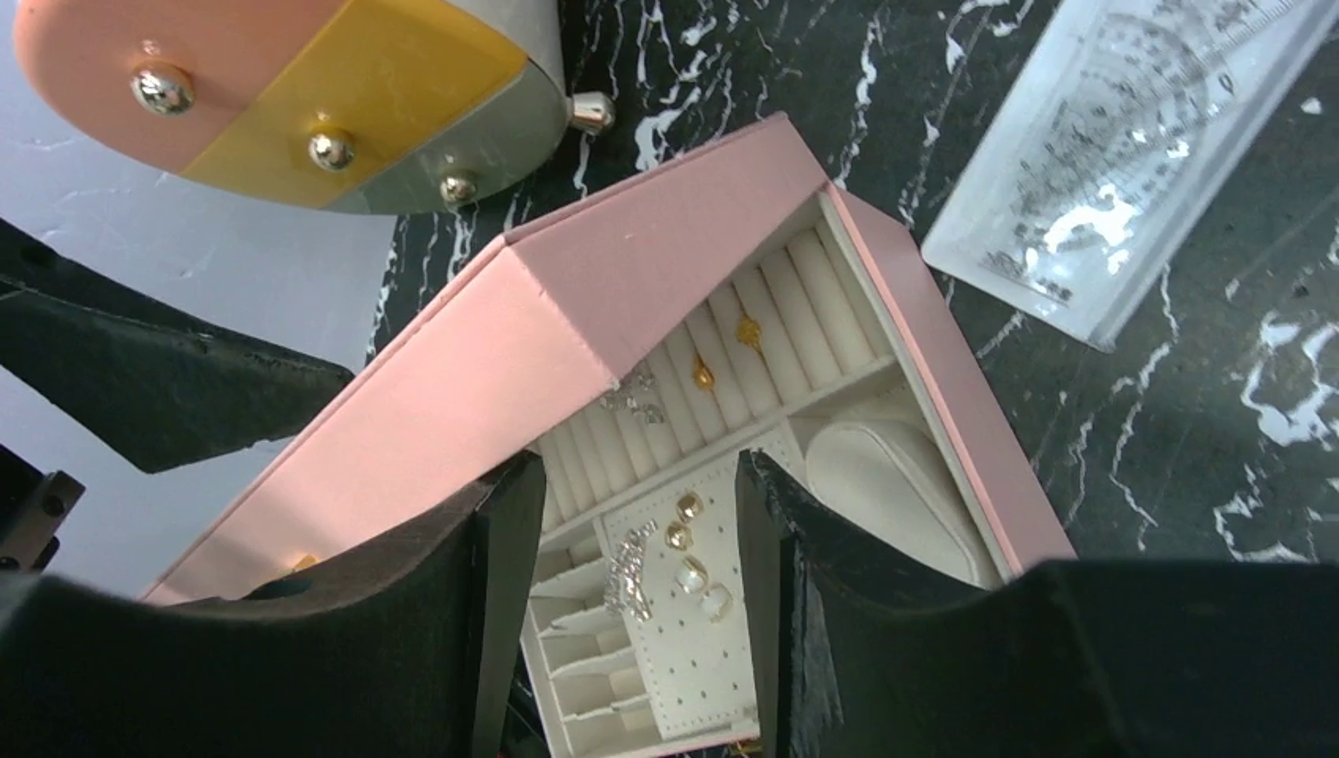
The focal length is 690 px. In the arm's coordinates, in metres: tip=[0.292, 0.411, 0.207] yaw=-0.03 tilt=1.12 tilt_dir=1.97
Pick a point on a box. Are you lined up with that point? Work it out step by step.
Box: pixel (588, 322)
Spot straight below the gripper: (843, 456)
Error right in the picture ~ 0.024 m (measured in the arm's xy plane; from this camera angle, the point appears left of the landing spot)
Error up in the picture ~ 0.024 m
Picture right, in the arm's axes = (cos(yaw), sin(yaw)) = (cos(-0.03), sin(-0.03)) = (1.000, -0.030)
Picture up, in the arm's axes = (-sin(yaw), cos(yaw)) = (0.030, 1.000)
Move = error right * picture right + error up * picture up = 0.024 * (1.000, -0.030) + 0.024 * (0.030, 1.000) = (0.025, 0.023) m
New position = tip + move = (0.292, 0.411) + (0.025, 0.023) = (0.317, 0.434) m
Length of the move = sqrt(0.025**2 + 0.023**2) = 0.034 m
Lined up (within 0.02 m)? 0.034 >= 0.02, so no
